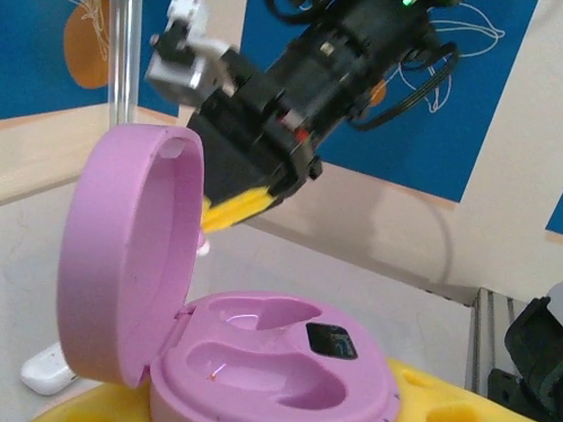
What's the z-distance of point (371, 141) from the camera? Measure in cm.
Depth: 72.6cm.

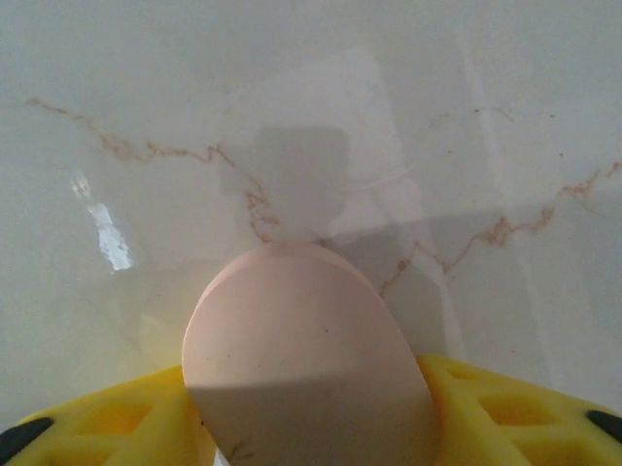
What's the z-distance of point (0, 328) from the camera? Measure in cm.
Depth: 8.7cm.

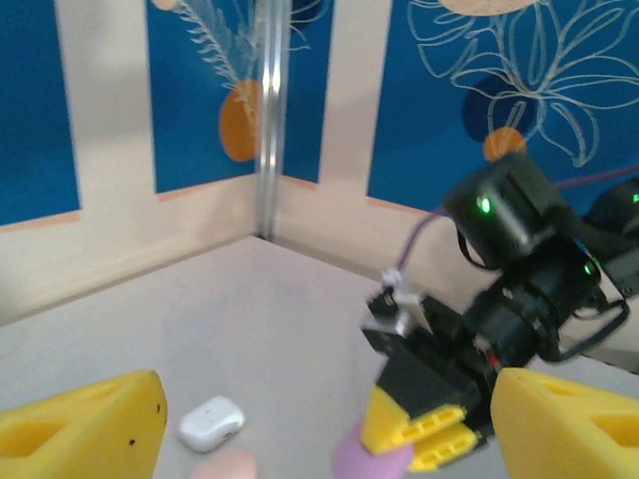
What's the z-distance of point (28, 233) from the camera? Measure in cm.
Depth: 56.4cm.

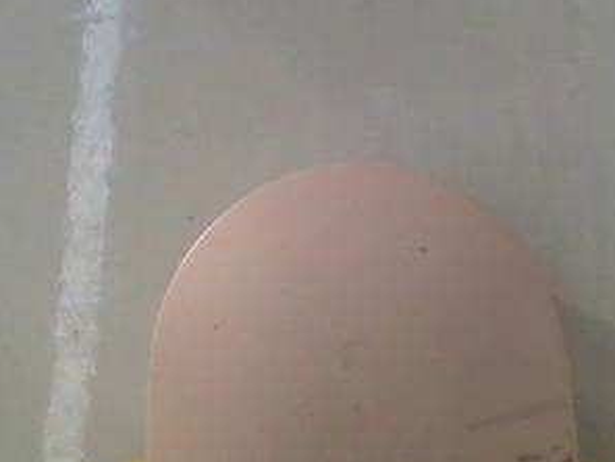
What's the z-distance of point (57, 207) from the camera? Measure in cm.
Depth: 10.8cm.

